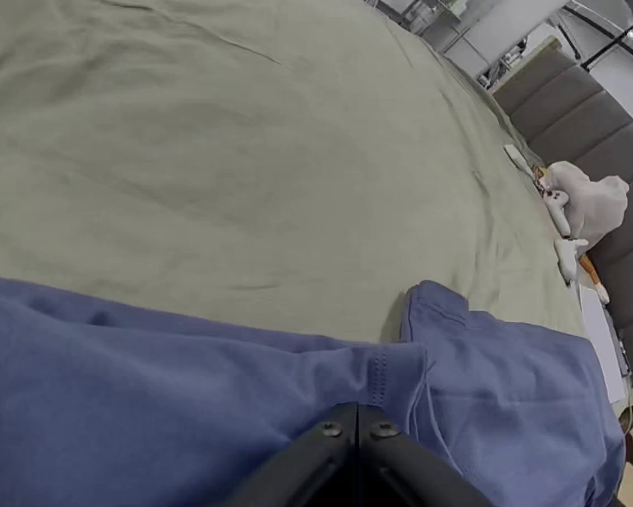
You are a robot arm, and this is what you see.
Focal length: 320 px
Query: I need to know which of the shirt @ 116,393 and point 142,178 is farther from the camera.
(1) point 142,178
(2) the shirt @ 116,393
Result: (1)
